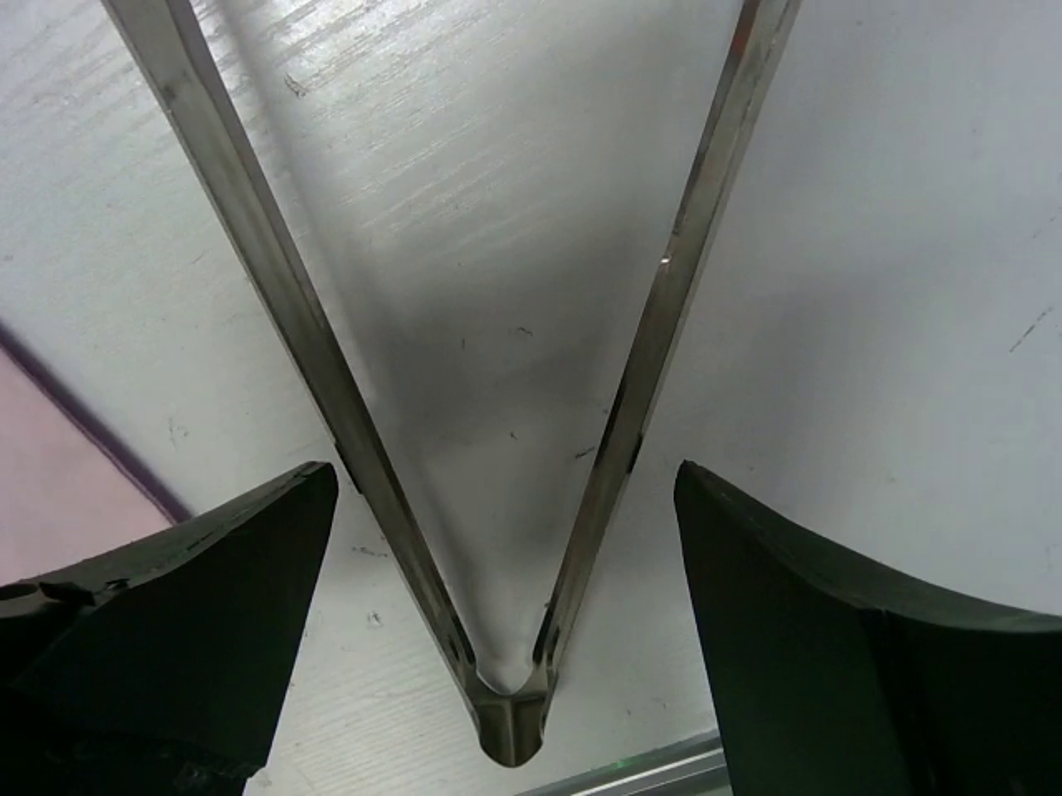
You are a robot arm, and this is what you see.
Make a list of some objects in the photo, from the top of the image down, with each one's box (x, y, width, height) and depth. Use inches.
metal tongs: [103, 0, 697, 766], 4.5 in
pink cloth: [0, 348, 171, 237], 6.5 in

